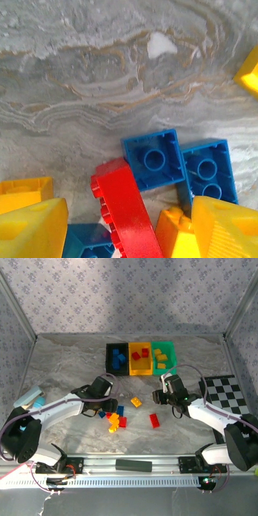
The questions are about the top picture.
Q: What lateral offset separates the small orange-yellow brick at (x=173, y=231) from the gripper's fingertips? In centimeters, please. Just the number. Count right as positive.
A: +2.7
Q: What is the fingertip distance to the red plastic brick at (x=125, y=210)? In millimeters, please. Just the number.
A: 21
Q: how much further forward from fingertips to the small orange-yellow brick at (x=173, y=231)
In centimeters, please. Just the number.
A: 1.9
